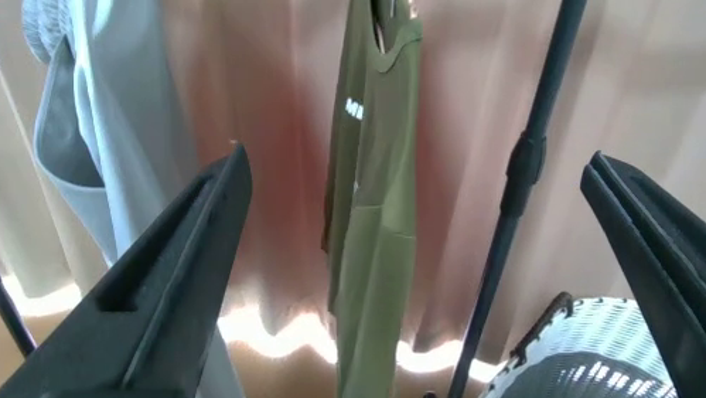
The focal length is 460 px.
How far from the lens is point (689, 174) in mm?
778

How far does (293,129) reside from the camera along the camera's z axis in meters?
0.807

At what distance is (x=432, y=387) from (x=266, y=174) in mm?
620

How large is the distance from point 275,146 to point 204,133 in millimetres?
126

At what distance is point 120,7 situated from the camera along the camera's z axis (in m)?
0.416

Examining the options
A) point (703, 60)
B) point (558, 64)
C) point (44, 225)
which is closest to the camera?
point (558, 64)

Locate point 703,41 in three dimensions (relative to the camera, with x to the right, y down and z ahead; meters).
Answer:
(0.524, -0.235, 0.637)

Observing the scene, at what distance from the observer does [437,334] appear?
1.124m

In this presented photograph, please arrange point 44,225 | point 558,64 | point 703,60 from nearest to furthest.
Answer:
point 558,64
point 703,60
point 44,225

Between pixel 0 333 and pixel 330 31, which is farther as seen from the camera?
pixel 0 333

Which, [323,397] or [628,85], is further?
[323,397]

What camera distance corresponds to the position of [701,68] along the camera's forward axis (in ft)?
2.174

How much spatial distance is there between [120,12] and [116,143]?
0.120 meters

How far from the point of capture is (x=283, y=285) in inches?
42.33

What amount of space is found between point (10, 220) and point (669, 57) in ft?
4.216

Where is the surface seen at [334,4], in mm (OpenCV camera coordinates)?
(-25, -282, 665)

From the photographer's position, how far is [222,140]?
33.08 inches

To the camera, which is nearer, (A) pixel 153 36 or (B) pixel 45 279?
(A) pixel 153 36

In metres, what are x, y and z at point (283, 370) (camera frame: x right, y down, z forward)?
(-0.160, 0.406, 1.107)

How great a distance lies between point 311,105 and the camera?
0.772 meters

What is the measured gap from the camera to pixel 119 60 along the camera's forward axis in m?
0.420

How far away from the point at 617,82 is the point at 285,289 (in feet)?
2.625

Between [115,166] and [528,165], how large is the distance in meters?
0.383
